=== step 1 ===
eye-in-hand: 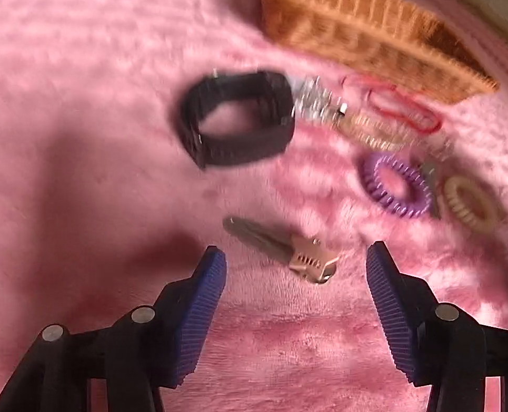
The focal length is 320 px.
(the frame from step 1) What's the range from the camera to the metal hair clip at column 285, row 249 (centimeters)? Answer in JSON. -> {"estimate_cm": 15.3}
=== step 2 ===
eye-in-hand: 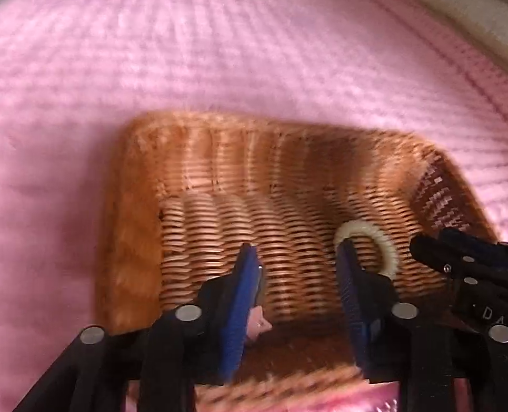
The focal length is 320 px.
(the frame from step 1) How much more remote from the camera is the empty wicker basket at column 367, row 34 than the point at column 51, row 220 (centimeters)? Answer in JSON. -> {"estimate_cm": 9.9}
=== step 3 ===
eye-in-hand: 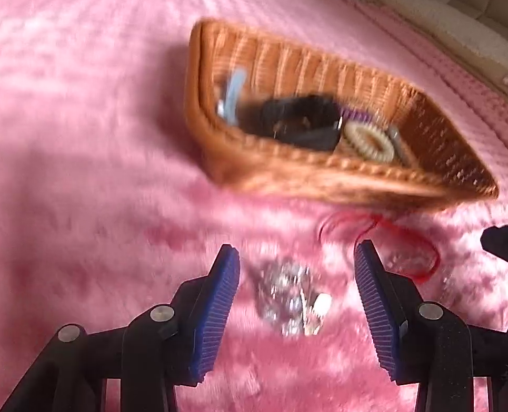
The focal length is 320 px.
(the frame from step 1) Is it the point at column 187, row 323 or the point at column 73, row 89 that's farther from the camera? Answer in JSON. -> {"estimate": "point at column 73, row 89"}
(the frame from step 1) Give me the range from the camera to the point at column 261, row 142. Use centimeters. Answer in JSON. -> {"estimate_cm": 16.2}
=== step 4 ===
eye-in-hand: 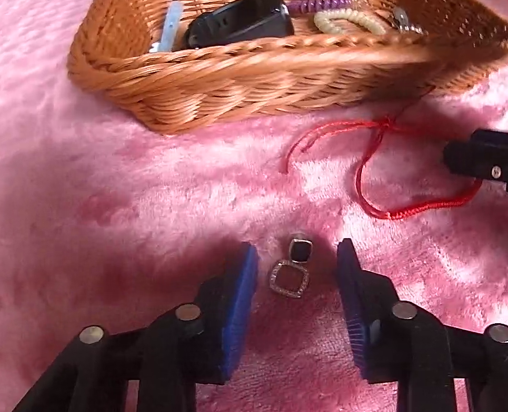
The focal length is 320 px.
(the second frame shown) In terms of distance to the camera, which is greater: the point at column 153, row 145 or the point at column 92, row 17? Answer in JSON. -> {"estimate": "point at column 92, row 17"}
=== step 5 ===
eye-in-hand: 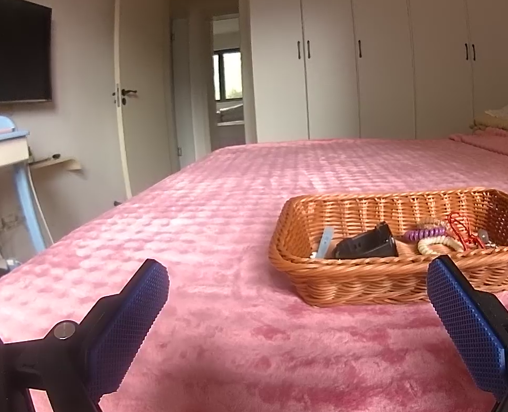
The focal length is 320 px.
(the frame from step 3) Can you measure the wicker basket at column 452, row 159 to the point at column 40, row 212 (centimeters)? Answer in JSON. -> {"estimate_cm": 36.5}
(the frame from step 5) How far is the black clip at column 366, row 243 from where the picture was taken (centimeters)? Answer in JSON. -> {"estimate_cm": 30.8}
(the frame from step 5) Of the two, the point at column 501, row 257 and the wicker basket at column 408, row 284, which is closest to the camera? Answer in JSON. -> {"estimate": "point at column 501, row 257"}
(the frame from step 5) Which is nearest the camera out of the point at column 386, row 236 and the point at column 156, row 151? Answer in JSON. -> {"estimate": "point at column 386, row 236"}
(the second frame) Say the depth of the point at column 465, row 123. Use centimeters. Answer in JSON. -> {"estimate_cm": 47.7}
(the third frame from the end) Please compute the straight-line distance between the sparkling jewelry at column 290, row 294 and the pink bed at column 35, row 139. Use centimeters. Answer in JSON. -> {"estimate_cm": 19.4}
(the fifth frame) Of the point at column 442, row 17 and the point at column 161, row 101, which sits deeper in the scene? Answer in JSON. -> {"estimate": "point at column 161, row 101"}
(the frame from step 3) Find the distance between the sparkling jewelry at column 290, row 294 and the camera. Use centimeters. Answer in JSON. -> {"estimate_cm": 18.0}
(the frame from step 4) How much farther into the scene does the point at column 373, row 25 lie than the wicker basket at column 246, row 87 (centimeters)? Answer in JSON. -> {"estimate_cm": 6.5}
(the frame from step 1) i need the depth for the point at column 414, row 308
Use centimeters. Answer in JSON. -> {"estimate_cm": 7.7}
